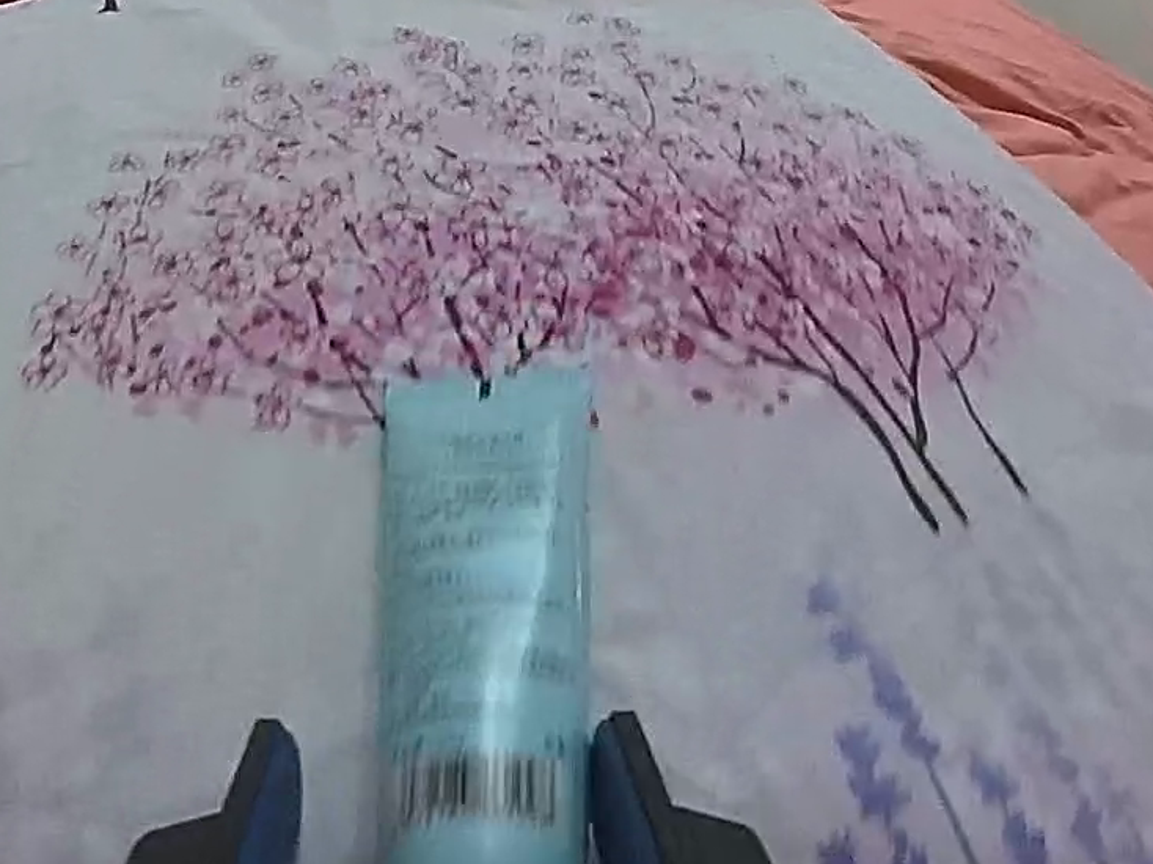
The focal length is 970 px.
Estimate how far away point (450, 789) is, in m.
0.11
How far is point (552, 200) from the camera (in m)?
0.22
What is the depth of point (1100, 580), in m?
0.16
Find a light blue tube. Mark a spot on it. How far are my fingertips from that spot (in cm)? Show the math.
Where the fingertips would meet: at (448, 772), depth: about 13.1 cm
Light blue tube: at (484, 473), depth: about 14.8 cm
Ahead = object depth - fingertip depth = 14.8 - 13.1 = 1.7 cm
Right of the fingertips: about 0.5 cm
Down from the fingertips: about -4.2 cm
Total distance = sqrt(ahead^2 + right^2 + down^2) = sqrt(1.7^2 + 0.5^2 + (-4.2)^2) = 4.6 cm
